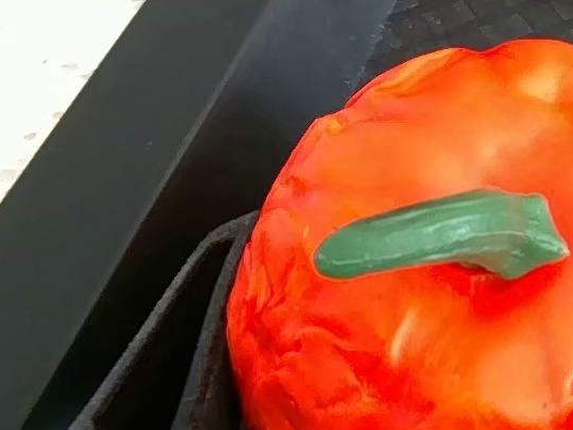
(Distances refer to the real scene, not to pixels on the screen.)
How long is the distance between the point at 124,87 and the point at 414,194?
9.1 centimetres

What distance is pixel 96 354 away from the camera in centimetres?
12.9

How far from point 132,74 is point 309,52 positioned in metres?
0.042

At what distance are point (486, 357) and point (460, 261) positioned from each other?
0.012 meters

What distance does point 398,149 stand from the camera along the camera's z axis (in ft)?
0.300

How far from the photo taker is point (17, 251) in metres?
0.137

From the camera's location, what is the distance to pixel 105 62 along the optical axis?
0.164m

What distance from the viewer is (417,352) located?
76mm

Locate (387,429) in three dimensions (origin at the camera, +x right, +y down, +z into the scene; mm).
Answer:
(11, 24, 75)

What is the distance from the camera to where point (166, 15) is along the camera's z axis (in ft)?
0.562

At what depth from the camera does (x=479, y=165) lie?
0.088 metres

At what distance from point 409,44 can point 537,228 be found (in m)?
0.123

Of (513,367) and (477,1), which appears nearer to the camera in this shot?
(513,367)

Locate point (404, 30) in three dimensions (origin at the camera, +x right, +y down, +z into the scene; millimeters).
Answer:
(32, -50, 189)

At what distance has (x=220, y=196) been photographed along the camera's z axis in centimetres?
15.3

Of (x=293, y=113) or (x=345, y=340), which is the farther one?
(x=293, y=113)

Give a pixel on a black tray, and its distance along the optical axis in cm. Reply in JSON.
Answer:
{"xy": [93, 193], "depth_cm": 14.4}
